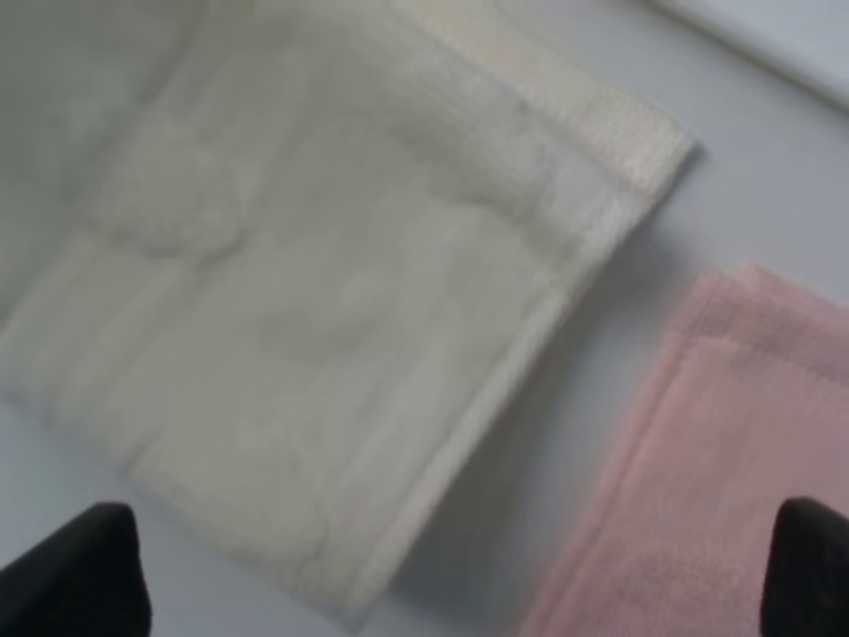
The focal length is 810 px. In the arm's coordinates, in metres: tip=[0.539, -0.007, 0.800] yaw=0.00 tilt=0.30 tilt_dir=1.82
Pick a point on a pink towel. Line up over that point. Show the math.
Pink towel: pixel (738, 430)
Where the gripper would land: (449, 424)
Offset right in the picture ≈ 0.064 m
Offset up in the picture ≈ 0.000 m
Picture right, in the arm's axes = (cos(yaw), sin(yaw)) = (cos(0.00), sin(0.00)) = (1.000, 0.000)
Picture up, in the arm's axes = (-sin(yaw), cos(yaw)) = (0.000, 1.000)
Move = offset right * picture right + offset up * picture up = 0.064 * (1.000, 0.000) + 0.000 * (0.000, 1.000) = (0.064, 0.000) m
Target = tip + move = (0.539, -0.007) + (0.064, 0.000) = (0.603, -0.007) m
Length of the move = sqrt(0.064^2 + 0.000^2) = 0.064 m
Lined up already (within 0.02 m)? 0.064 >= 0.02, so no
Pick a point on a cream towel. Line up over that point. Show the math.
Cream towel: pixel (332, 244)
Where the gripper would land: (449, 424)
Offset right in the picture ≈ -0.027 m
Offset up in the picture ≈ 0.040 m
Picture right, in the arm's axes = (cos(yaw), sin(yaw)) = (cos(0.00), sin(0.00)) = (1.000, 0.000)
Picture up, in the arm's axes = (-sin(yaw), cos(yaw)) = (0.000, 1.000)
Move = offset right * picture right + offset up * picture up = -0.027 * (1.000, 0.000) + 0.040 * (0.000, 1.000) = (-0.027, 0.040) m
Target = tip + move = (0.539, -0.007) + (-0.027, 0.040) = (0.512, 0.033) m
Length of the move = sqrt((-0.027)^2 + 0.040^2) = 0.048 m
Lined up already (within 0.02 m)? 0.048 >= 0.02, so no
